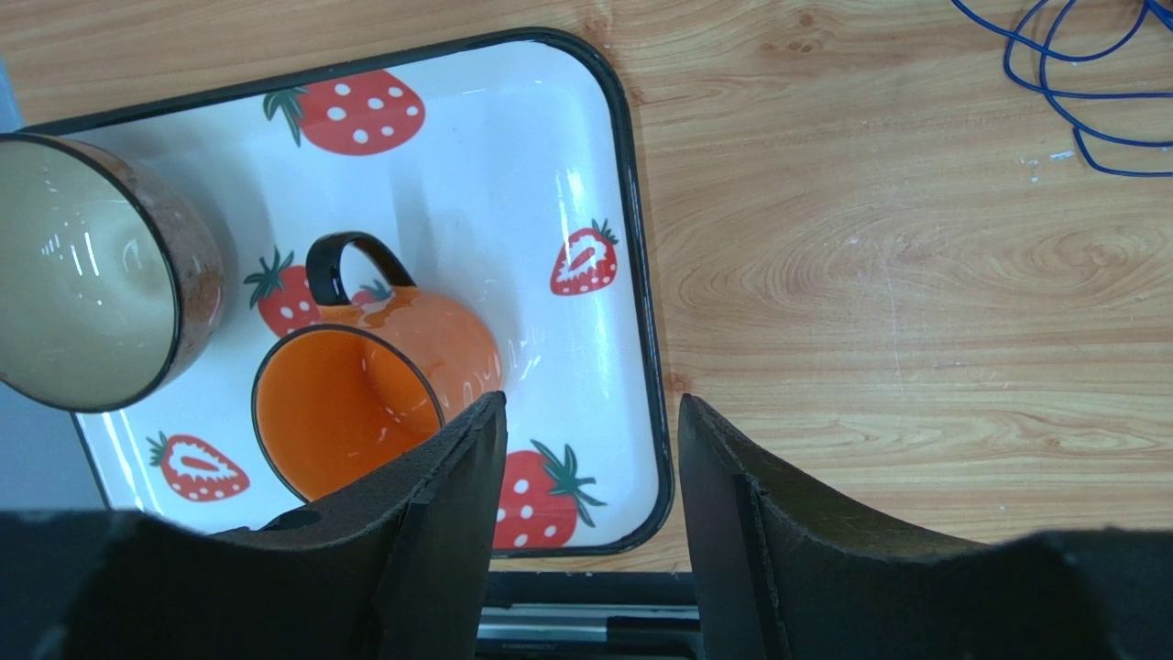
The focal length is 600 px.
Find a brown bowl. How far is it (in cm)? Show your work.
Position in the image: (82, 275)
Edge pixels: (112, 153), (112, 410)
Apparent span = 410 - 153 = 257 px
True span ~ 12.2 cm
Distance = focal length * true span / apparent span = 600 * 12.2 / 257 = 28.5 cm
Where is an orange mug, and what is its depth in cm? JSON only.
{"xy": [372, 385], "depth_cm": 32.3}
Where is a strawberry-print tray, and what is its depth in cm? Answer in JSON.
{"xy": [627, 165], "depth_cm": 27.4}
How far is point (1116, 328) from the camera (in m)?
0.27
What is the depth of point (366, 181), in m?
0.30
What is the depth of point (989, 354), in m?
0.28
